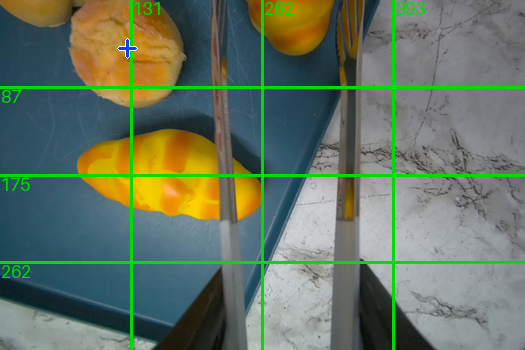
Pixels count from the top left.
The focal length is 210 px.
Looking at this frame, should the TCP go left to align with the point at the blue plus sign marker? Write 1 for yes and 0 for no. 1
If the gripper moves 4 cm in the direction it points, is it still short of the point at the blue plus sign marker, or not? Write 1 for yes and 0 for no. 1
